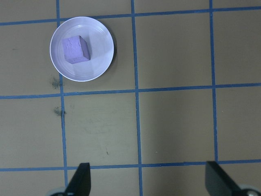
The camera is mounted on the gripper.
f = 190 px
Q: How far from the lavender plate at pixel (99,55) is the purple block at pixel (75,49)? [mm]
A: about 83 mm
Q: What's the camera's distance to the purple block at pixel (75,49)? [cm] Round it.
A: about 54 cm
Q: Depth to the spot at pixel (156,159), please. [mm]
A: about 597 mm
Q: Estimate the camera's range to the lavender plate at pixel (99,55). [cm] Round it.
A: about 60 cm
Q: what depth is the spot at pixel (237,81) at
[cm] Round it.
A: about 59 cm
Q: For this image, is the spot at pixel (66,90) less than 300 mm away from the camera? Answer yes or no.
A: no
